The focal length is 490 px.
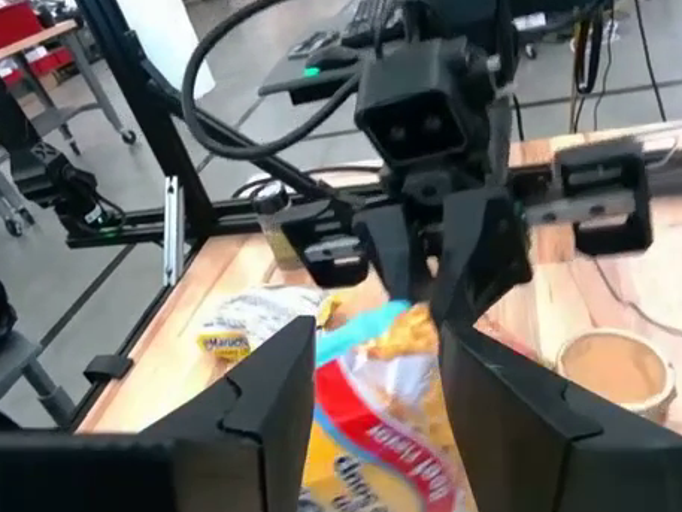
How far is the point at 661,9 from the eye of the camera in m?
3.573

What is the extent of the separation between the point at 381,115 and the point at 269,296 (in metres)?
0.313

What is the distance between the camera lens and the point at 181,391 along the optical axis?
50.0 centimetres

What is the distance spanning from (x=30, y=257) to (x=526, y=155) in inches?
117.59

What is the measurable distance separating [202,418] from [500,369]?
0.046 meters

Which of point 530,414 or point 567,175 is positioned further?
point 567,175

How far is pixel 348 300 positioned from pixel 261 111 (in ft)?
10.976

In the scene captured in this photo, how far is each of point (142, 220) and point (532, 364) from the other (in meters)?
0.824

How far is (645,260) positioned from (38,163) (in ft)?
2.670

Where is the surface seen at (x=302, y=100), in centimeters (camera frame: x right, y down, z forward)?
(-8.9, -35.6, 110.9)

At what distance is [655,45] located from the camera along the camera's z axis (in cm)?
310.1

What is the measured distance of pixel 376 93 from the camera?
227 millimetres

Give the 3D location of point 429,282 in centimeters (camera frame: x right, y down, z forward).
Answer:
(4.3, 1.3, 23.7)

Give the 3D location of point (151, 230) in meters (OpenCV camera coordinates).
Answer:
(-0.308, -0.041, 0.782)

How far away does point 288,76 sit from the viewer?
112.1 centimetres

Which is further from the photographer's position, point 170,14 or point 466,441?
point 170,14

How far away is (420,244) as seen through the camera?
0.248 metres

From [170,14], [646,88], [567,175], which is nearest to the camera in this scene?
[567,175]

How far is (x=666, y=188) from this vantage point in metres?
0.551

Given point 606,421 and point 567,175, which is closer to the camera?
point 606,421

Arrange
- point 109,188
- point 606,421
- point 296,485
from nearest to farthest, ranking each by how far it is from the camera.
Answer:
point 606,421
point 296,485
point 109,188

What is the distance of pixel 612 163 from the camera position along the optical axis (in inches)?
7.94

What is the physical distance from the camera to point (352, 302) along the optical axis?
541 mm
